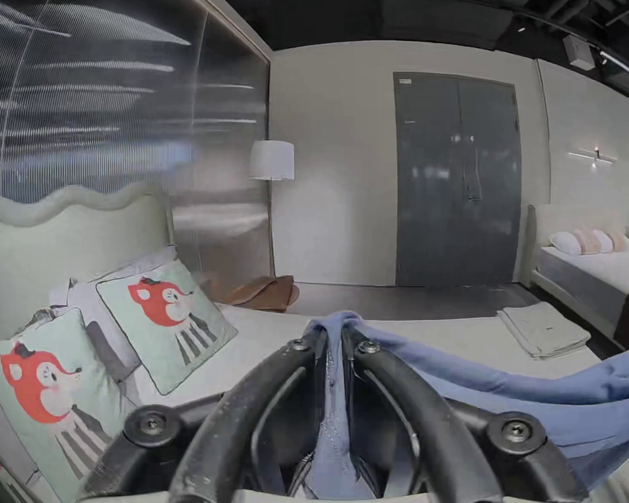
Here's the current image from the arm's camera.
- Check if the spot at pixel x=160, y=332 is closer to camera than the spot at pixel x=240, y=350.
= Yes.
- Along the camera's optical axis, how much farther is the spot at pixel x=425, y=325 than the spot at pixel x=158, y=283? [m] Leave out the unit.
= 0.149
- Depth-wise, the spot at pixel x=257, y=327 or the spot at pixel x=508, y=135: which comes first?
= spot at pixel x=257, y=327
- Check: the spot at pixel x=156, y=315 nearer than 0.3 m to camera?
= No.
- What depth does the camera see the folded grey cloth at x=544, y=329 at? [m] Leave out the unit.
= 0.624
